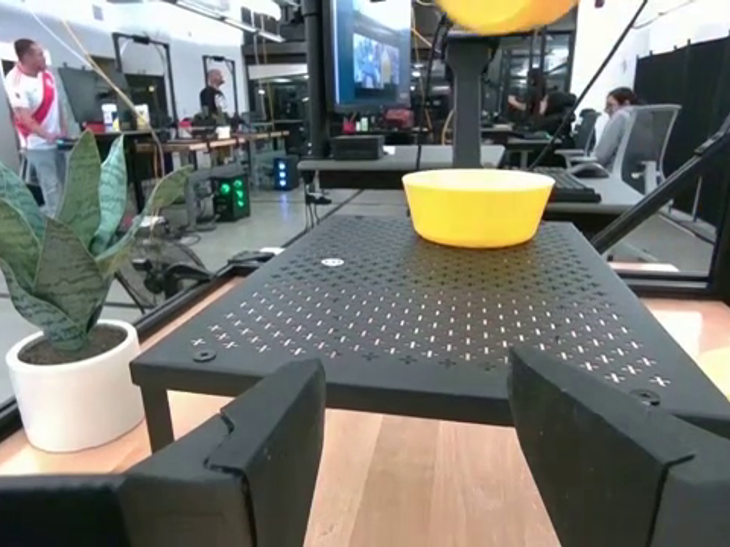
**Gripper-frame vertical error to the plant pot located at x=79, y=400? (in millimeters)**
Down 159 mm

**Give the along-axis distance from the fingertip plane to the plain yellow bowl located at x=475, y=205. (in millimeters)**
Around 264 mm

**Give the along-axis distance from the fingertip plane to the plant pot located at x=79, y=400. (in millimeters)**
Around 220 mm

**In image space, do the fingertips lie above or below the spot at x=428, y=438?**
Above

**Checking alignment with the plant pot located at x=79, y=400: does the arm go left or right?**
Left

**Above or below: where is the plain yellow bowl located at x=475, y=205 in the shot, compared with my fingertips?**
Above

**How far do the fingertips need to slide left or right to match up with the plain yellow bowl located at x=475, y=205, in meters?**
Right 0.070 m

